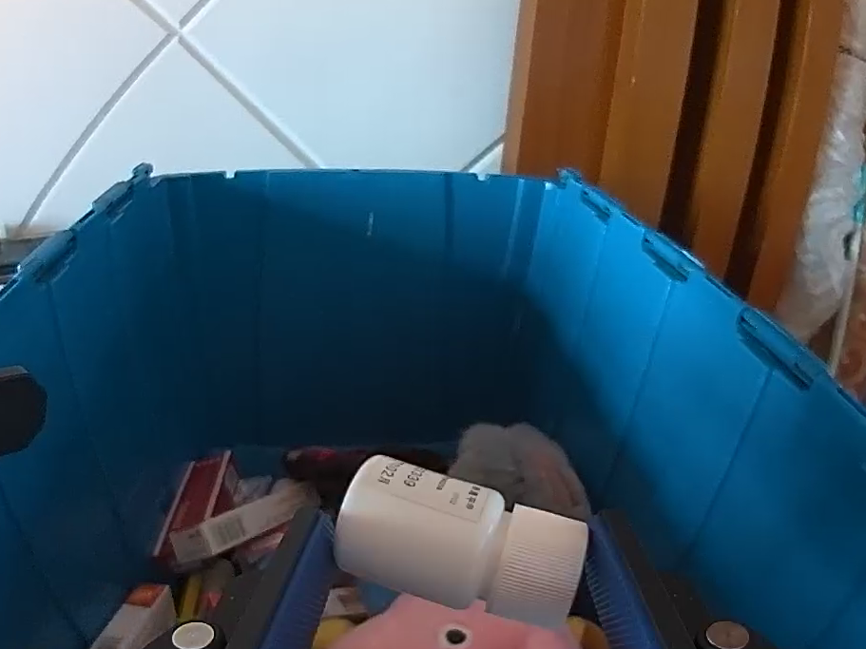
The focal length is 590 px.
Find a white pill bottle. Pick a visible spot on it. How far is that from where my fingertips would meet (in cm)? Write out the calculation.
Where the fingertips would meet: at (465, 528), depth ≈ 12.9 cm
White pill bottle: at (416, 531), depth ≈ 11.3 cm
Ahead = object depth − fingertip depth = 11.3 − 12.9 = -1.6 cm
Right of the fingertips ≈ -1.0 cm
Down from the fingertips ≈ -0.4 cm
Distance = √(ahead² + right² + down²) = √((-1.6)² + (-1.0)² + (-0.4)²) = 1.9 cm
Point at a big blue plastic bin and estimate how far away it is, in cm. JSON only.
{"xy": [247, 313], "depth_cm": 53.5}
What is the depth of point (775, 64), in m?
0.685
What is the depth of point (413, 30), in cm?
67.1
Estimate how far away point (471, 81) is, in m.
0.726
